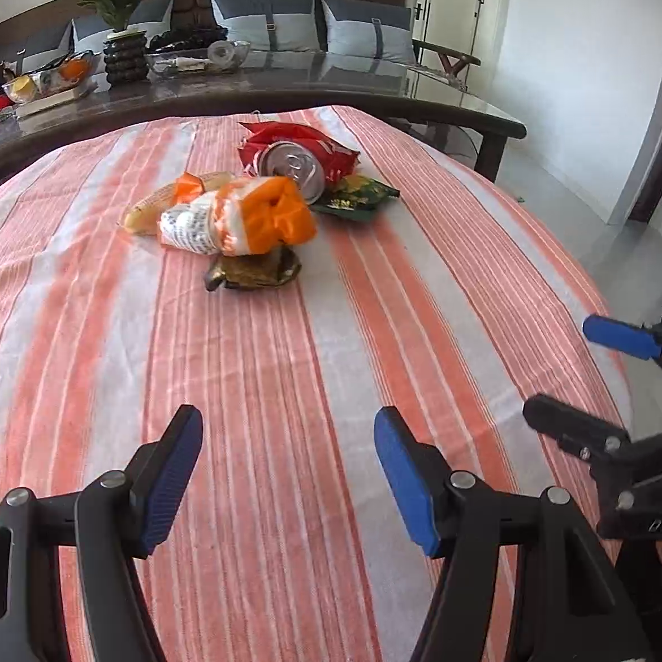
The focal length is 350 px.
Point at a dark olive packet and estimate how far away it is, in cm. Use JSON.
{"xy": [252, 269], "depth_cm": 17.8}
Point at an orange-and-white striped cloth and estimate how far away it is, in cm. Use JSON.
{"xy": [66, 351], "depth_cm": 16.1}
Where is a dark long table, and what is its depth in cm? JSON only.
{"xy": [349, 91], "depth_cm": 47.3}
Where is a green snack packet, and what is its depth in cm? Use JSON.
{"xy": [355, 195], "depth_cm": 24.9}
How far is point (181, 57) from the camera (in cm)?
52.1
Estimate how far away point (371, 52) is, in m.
1.468
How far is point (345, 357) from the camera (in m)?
0.169
